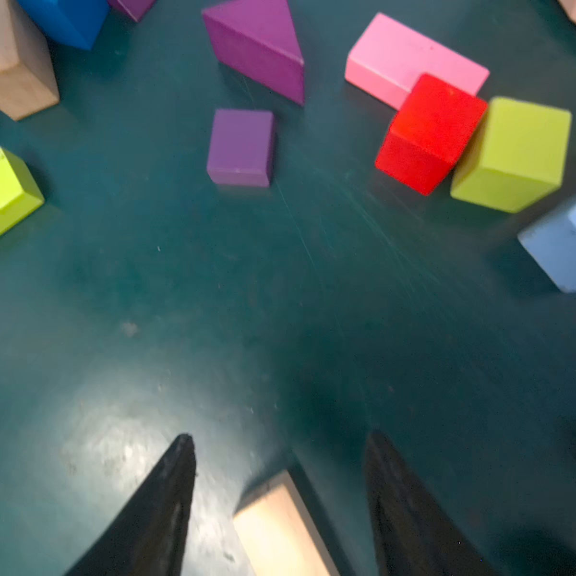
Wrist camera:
Operator: For the fingertips, which is closer: the small purple cube at (242, 128) or the pink block at (392, 54)?
Robot: the small purple cube
Operator: What is the fingertip distance to the red block at (437, 118) in metres? Roughly is fine.
Robot: 0.13 m
